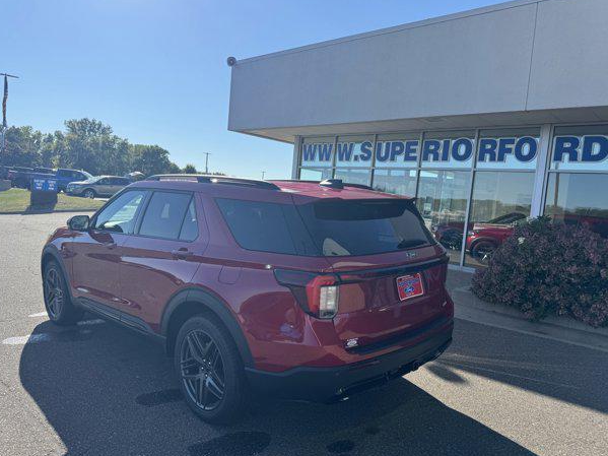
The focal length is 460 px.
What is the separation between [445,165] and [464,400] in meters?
7.70

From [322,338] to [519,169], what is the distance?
8.36 m

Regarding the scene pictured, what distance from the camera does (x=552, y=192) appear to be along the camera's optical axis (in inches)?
365

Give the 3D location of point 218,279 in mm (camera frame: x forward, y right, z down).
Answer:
(3206, -589, 358)

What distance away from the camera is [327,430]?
10.8ft

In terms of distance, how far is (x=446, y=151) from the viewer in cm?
1071

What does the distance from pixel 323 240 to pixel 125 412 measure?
1.97 metres

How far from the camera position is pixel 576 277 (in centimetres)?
583

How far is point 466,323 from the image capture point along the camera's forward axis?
6183 mm

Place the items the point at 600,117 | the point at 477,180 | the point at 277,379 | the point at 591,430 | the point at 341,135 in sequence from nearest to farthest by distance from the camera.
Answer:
the point at 277,379
the point at 591,430
the point at 600,117
the point at 477,180
the point at 341,135

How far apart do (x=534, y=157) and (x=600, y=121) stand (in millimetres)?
1273

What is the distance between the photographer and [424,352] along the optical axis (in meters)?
3.31

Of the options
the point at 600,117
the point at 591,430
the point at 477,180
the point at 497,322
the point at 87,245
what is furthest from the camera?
the point at 477,180

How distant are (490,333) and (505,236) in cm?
458

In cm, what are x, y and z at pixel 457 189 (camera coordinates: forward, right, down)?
(1055, 347, -87)

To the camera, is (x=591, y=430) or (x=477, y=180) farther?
(x=477, y=180)

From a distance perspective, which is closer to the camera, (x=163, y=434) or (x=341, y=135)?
(x=163, y=434)

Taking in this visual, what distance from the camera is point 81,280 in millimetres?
4764

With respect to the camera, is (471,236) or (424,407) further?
(471,236)

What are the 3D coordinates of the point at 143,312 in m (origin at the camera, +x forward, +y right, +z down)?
(3.89, -1.35, 0.71)

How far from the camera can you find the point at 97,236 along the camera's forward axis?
4551 millimetres

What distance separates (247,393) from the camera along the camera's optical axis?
3.13 meters

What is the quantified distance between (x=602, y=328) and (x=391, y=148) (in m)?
6.98
